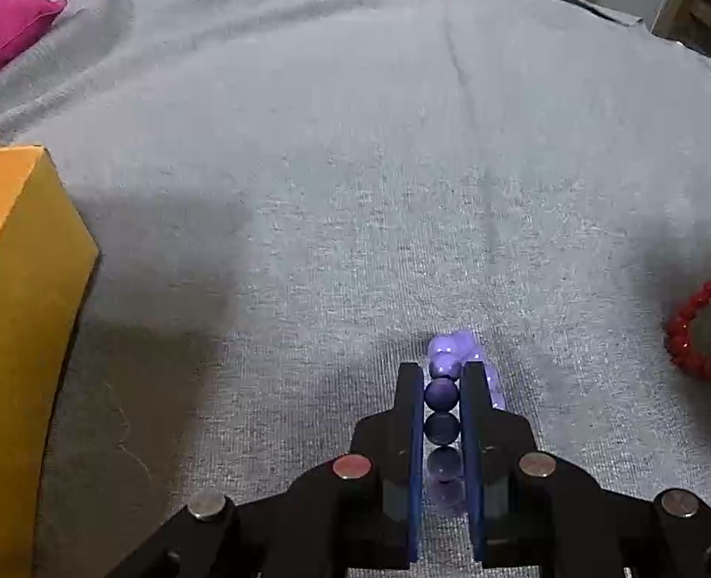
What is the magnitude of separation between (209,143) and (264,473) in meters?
0.184

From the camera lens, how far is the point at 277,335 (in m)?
0.178

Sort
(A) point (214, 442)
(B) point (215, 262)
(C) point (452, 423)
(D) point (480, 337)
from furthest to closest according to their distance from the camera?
(B) point (215, 262) → (D) point (480, 337) → (A) point (214, 442) → (C) point (452, 423)

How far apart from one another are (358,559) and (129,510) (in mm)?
110

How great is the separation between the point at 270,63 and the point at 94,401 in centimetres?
26.2

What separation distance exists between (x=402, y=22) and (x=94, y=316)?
354 millimetres

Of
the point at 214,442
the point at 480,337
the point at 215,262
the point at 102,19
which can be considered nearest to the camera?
the point at 214,442

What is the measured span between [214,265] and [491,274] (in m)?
0.121

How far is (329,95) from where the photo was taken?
0.921ft

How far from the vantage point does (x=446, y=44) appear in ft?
1.133

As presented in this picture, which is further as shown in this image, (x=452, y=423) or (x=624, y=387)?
(x=624, y=387)

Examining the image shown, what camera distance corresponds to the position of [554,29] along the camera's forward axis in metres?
0.405

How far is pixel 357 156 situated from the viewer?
0.791 feet

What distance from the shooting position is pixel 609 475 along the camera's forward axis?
0.138m

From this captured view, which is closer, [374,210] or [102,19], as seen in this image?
[374,210]

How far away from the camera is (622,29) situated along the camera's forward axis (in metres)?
0.453

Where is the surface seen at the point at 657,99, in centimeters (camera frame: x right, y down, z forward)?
(26.2, -16.7, 32.1)

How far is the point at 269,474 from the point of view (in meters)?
0.146

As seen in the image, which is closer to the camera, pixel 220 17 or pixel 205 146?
pixel 205 146

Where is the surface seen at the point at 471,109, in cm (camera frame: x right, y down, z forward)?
(7.3, -11.5, 27.6)

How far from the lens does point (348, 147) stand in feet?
0.808

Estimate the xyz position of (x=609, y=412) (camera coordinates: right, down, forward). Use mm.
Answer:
(95, 49, 153)

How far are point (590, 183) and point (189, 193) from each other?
0.220 m
